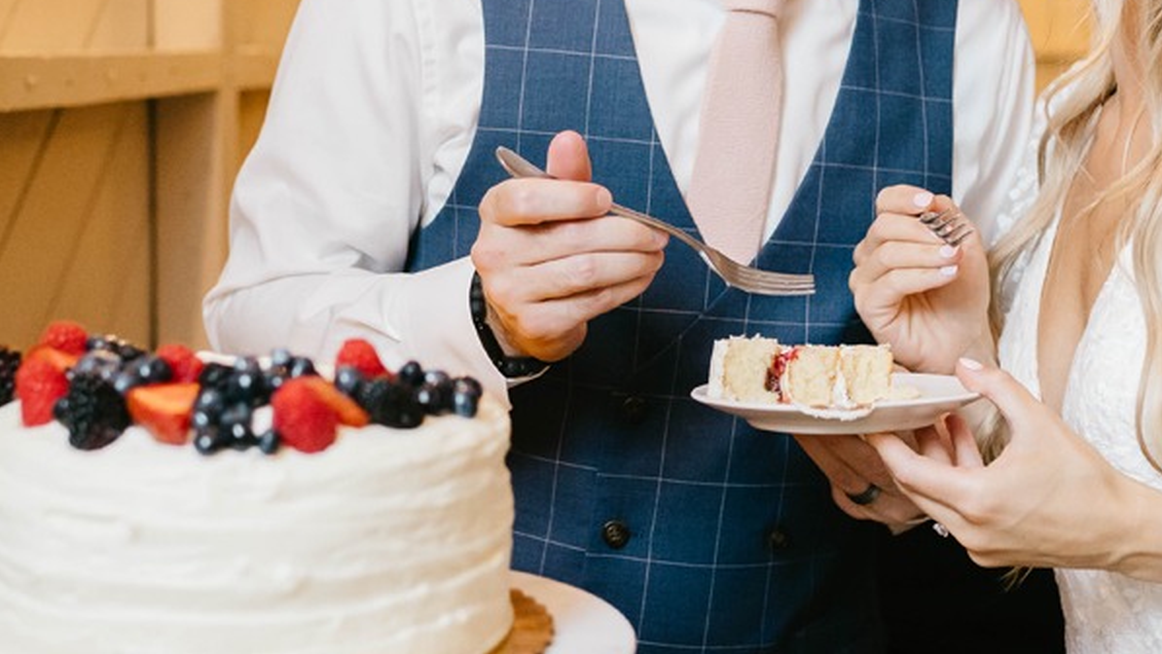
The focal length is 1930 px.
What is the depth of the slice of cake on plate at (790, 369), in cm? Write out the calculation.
Edges: (709, 367), (892, 381)
True size: about 14.9 cm
Apparent size = sqrt((892 - 709)^2 + (381 - 367)^2) = 184 px
Depth = focal length * true size / apparent size = 1930 * 14.9 / 184 = 156.3 cm
